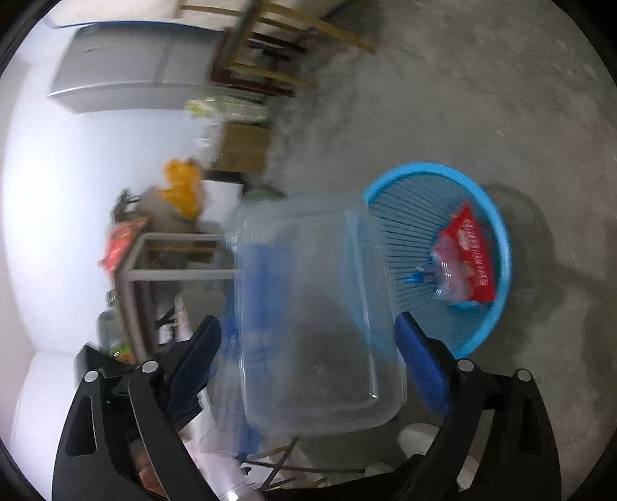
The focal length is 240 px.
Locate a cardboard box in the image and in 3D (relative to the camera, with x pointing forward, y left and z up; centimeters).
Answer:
(246, 146), at (120.9, 33.1, 61.2)

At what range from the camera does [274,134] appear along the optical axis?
120.5 centimetres

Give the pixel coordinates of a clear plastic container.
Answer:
[308, 320]

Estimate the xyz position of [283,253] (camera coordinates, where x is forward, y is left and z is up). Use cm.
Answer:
(11.2, 1.1, 0.1)

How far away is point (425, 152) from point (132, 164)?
2105 millimetres

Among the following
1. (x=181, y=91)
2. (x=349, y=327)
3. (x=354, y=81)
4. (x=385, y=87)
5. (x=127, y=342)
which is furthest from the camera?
(x=181, y=91)

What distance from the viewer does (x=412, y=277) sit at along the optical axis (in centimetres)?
39.3

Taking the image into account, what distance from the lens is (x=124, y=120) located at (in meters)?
1.329

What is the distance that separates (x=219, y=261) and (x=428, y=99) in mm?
1083

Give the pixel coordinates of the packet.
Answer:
(468, 258)

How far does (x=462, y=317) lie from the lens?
1.048ft

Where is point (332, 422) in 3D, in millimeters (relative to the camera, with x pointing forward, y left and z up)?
(95, -13, -82)

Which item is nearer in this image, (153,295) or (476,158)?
(476,158)

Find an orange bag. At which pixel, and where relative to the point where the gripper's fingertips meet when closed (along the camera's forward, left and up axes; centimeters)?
(181, 189), offset (139.0, 91.4, 51.9)

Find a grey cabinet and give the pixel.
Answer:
(127,69)

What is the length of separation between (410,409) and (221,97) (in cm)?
177.5

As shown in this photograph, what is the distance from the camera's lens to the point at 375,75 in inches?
21.28

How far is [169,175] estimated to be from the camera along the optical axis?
150.9 cm

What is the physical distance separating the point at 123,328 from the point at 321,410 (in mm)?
999

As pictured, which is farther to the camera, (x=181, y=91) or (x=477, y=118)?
(x=181, y=91)

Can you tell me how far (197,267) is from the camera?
1367 millimetres

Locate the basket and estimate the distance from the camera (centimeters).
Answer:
(435, 169), 20.7 centimeters

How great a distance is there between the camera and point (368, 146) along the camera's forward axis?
1.965 ft
